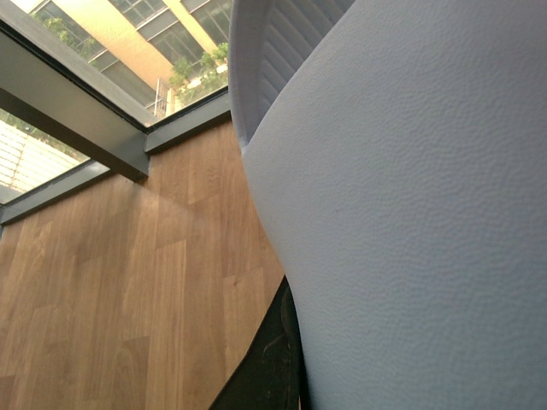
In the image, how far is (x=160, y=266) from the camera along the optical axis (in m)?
0.88

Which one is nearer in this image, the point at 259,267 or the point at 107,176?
the point at 259,267

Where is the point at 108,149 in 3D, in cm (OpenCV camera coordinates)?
(-46.0, -16.9, 94.6)

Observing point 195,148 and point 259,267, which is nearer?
point 259,267

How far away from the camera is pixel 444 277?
0.192ft

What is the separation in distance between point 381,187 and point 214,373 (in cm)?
70.8

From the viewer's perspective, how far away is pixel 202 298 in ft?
2.53

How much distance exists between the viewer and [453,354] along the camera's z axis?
56 millimetres

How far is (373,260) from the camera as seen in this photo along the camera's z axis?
0.07 meters

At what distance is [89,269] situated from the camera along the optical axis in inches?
40.55

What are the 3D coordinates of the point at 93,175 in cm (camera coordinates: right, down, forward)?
(-64.0, -12.2, 120.9)

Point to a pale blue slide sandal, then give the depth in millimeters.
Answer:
(411, 205), 63 millimeters

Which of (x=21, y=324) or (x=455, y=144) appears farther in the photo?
(x=21, y=324)

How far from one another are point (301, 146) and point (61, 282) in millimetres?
1238

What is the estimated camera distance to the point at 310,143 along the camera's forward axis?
69mm

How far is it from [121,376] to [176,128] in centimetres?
70.1

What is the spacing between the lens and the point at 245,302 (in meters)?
0.70
